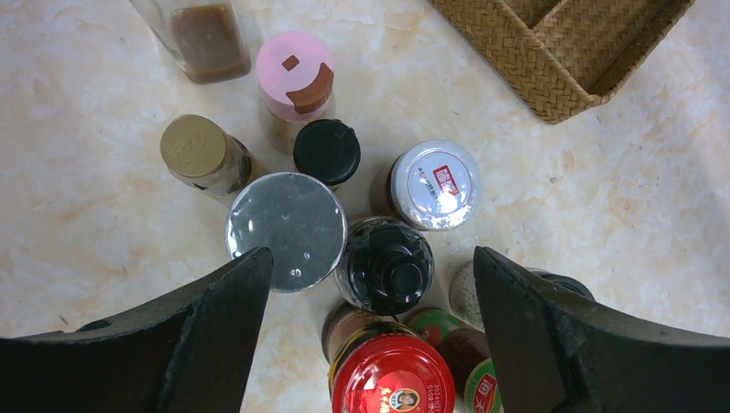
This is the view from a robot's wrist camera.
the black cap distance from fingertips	0.095 meters
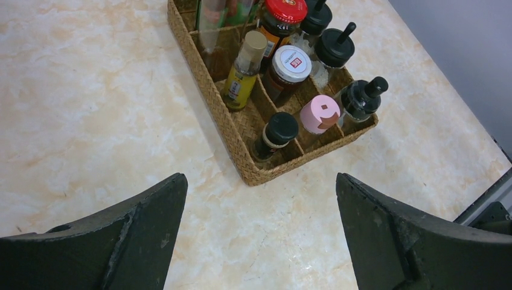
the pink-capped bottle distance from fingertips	0.235 meters
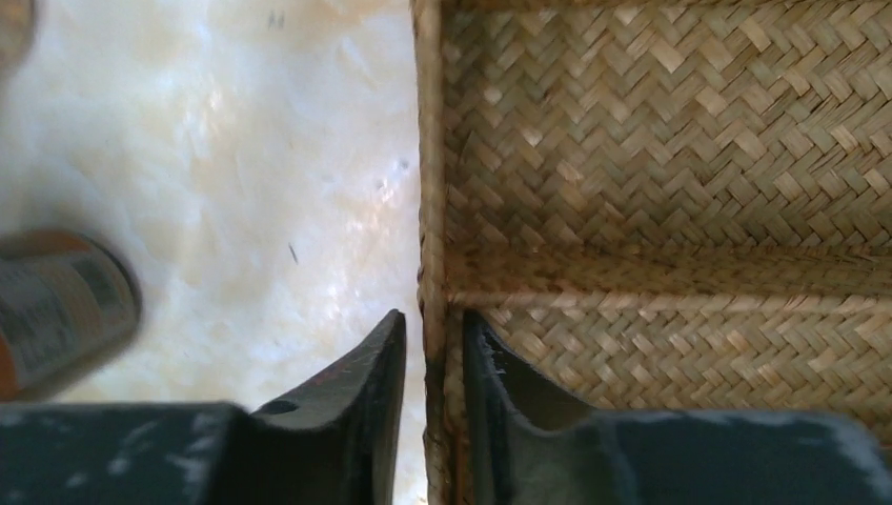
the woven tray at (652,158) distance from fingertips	0.097 meters
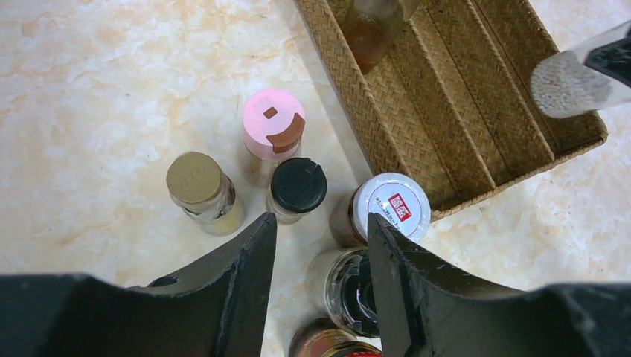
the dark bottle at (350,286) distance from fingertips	0.086 meters
